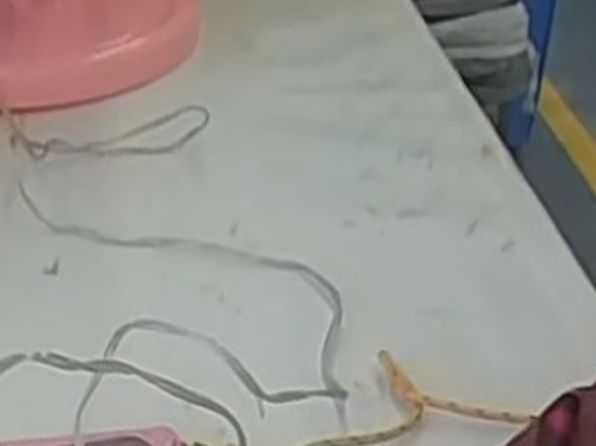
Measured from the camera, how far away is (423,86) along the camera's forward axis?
22.97 inches

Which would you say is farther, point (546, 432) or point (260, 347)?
point (260, 347)

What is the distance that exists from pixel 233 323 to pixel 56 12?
31.7 cm

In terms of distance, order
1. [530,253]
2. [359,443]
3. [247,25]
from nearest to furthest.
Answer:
[359,443]
[530,253]
[247,25]

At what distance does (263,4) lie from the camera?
0.66 metres

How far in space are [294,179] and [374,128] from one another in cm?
5.8

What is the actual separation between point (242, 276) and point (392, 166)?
0.341ft

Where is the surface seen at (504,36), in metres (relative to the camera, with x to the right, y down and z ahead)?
(0.262, -0.241, 1.503)

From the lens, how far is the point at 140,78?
0.61 meters

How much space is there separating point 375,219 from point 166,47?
19.1 cm

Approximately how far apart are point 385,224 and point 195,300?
0.297 ft

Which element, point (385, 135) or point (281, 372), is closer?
point (281, 372)

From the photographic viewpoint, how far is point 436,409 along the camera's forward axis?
381 mm

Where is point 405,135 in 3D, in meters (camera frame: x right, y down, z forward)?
(0.050, -0.042, 0.550)

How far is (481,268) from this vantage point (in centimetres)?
46.2

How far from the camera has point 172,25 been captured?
0.63 metres

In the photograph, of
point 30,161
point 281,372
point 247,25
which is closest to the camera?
point 281,372

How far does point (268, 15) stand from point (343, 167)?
6.84 inches

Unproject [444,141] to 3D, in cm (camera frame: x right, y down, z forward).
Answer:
(6.7, -3.8, 54.3)

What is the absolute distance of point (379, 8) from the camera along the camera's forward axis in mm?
662

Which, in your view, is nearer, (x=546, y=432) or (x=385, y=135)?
(x=546, y=432)

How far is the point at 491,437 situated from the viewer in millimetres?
379

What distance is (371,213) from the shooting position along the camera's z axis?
0.49m
